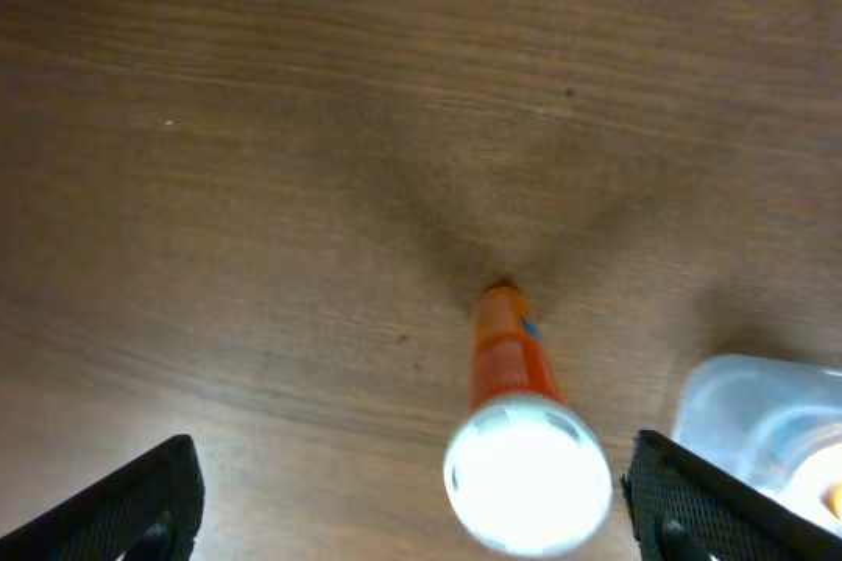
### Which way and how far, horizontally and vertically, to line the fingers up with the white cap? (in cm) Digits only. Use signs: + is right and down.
(+2.4, +1.1)

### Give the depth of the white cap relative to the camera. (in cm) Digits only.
10.7

